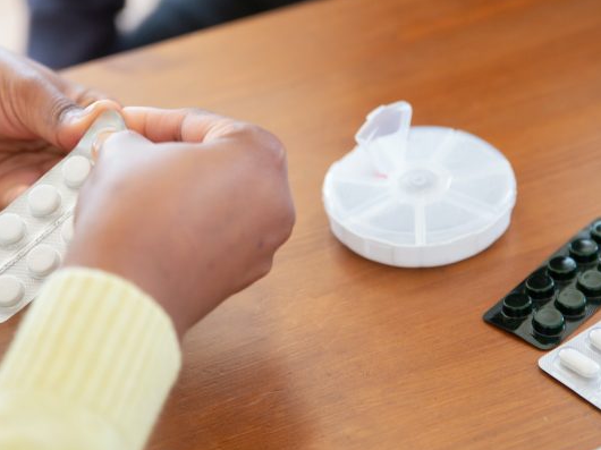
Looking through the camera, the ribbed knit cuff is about 58.4 centimetres away.
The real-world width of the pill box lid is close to 9.0 centimetres.
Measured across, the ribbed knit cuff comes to 6.1 centimetres.
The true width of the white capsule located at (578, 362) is 0.8 centimetres.
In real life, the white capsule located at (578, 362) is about 1.8 centimetres long.
